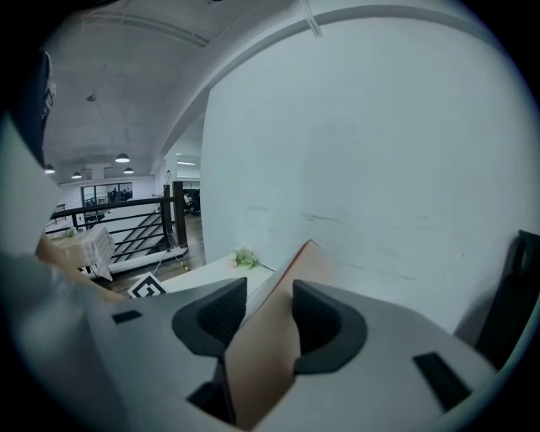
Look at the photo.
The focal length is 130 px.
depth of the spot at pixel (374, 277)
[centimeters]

approximately 35.1 cm

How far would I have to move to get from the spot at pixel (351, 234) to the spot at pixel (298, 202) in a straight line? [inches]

approximately 9.1 in

